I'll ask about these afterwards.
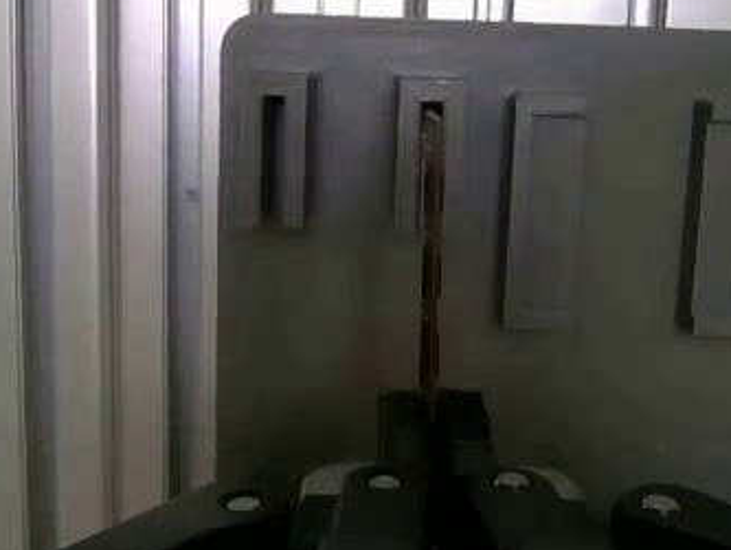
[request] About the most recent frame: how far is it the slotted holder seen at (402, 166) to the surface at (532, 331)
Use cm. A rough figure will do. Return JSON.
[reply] {"estimate_cm": 6}
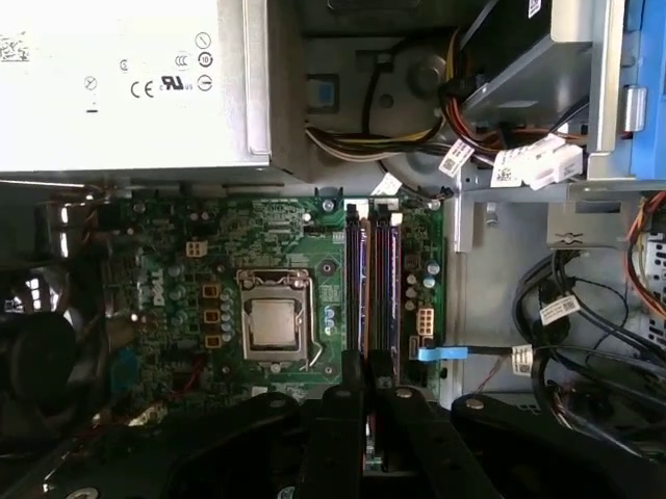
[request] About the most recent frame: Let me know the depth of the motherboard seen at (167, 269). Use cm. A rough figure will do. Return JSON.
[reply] {"estimate_cm": 29}
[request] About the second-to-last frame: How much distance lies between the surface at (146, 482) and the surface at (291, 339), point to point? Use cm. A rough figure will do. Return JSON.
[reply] {"estimate_cm": 6}
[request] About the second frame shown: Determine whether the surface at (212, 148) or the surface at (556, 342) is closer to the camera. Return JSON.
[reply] {"estimate": "surface at (212, 148)"}
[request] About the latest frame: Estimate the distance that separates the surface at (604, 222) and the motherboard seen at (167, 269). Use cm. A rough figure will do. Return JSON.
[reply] {"estimate_cm": 28}
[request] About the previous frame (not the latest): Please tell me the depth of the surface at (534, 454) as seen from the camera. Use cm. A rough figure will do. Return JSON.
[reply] {"estimate_cm": 23}
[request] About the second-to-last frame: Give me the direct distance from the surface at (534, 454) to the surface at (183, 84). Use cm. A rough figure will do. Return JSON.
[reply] {"estimate_cm": 13}
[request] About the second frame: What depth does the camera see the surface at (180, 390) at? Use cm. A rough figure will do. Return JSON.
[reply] {"estimate_cm": 30}
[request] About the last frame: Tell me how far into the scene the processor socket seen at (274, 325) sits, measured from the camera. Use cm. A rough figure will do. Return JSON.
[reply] {"estimate_cm": 29}
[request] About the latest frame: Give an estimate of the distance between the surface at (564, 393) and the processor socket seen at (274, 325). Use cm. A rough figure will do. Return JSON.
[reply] {"estimate_cm": 21}
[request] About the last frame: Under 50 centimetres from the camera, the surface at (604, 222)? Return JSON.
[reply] {"estimate": true}
